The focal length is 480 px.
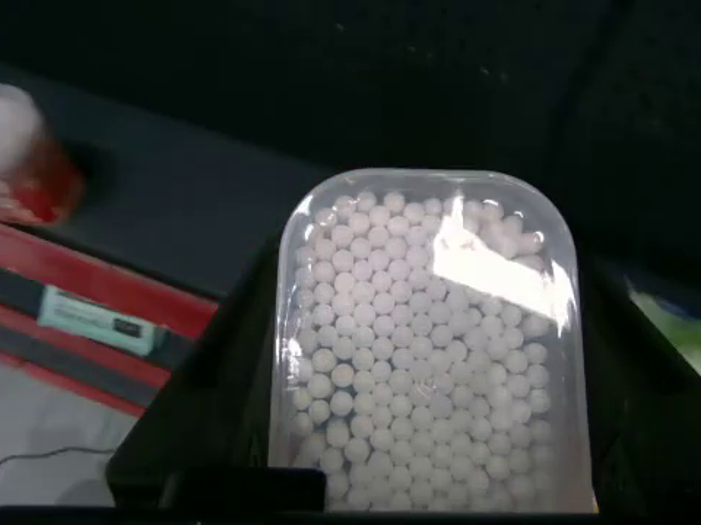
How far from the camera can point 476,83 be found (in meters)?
0.430

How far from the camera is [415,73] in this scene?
437 mm

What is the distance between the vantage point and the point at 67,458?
1.117 m

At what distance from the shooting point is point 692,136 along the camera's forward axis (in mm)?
397

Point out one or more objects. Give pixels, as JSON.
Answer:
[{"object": "clear-lidded tub", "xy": [428, 343]}]

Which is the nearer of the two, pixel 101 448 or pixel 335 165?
pixel 335 165

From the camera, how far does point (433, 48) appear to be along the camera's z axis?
43.3 centimetres

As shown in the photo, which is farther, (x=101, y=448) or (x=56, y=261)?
(x=101, y=448)

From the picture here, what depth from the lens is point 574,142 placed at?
1.349 feet

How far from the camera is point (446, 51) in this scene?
1.415ft

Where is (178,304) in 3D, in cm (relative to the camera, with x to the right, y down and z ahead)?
(-12.1, 2.9, 35.1)

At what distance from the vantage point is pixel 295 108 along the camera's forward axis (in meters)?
0.425

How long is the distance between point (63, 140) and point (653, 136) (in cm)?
49.1

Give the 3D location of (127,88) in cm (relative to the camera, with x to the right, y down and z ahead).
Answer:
(-19.6, -15.5, 43.9)

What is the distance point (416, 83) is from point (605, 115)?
167 millimetres

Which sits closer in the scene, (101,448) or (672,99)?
(672,99)

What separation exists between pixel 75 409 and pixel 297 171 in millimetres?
1047

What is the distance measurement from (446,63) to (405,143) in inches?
3.57
